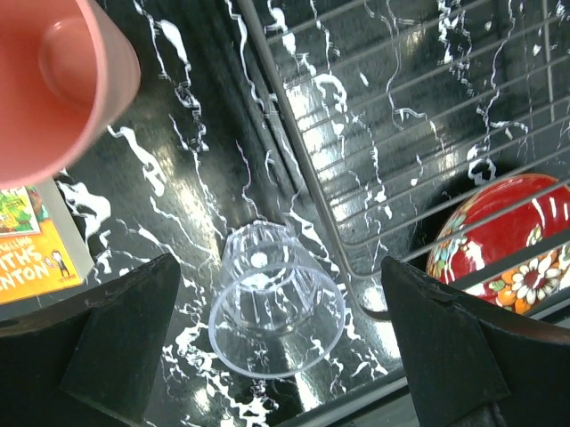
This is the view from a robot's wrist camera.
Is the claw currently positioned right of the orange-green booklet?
yep
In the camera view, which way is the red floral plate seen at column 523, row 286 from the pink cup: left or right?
right
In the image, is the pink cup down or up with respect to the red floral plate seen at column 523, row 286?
up
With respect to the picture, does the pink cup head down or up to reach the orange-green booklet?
down
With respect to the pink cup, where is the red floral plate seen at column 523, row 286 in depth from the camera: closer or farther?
farther
